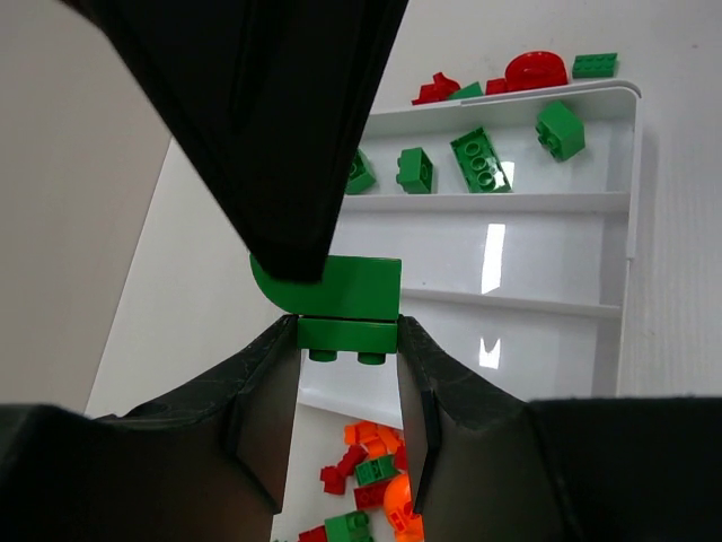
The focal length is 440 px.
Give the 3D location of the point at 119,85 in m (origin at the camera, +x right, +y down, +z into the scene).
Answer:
(-0.317, -0.248, 0.565)

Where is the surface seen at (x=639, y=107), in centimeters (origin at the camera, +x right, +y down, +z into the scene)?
(19.1, -11.8, 30.3)

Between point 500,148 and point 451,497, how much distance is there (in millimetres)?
366

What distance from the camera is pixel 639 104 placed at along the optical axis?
0.304 metres

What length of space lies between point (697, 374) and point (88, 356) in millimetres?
624

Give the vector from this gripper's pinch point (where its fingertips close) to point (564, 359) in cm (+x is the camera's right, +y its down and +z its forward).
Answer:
(14.9, 4.2, 16.4)

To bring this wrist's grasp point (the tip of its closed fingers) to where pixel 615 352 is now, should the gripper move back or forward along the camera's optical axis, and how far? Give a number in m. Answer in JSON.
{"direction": "forward", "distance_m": 0.150}

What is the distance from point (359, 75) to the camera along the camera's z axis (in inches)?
3.25

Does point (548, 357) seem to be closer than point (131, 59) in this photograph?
No

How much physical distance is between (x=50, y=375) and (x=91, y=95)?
1.119 feet

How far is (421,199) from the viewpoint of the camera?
0.375 meters

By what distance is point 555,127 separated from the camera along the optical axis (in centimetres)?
33.0

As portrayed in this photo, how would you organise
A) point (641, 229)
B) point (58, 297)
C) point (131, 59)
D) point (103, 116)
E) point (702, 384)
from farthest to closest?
1. point (103, 116)
2. point (58, 297)
3. point (641, 229)
4. point (702, 384)
5. point (131, 59)

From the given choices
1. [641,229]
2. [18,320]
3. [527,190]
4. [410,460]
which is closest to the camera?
[410,460]

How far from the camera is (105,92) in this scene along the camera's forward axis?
55.0 centimetres

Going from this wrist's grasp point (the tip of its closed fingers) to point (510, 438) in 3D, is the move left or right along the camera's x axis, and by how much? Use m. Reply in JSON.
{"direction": "right", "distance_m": 0.020}

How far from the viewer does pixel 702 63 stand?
332 mm

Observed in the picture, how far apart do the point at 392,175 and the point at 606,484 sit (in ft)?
1.349

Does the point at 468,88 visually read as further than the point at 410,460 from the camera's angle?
Yes

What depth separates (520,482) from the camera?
4.1 cm

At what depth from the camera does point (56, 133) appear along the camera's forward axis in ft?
1.658

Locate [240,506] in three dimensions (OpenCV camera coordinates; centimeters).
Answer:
(-2.2, 4.1, 7.8)

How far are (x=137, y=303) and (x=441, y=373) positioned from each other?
1.855 ft

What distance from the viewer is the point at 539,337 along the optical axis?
0.325m

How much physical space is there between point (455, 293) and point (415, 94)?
0.226 metres

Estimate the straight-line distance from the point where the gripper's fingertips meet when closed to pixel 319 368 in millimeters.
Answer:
266
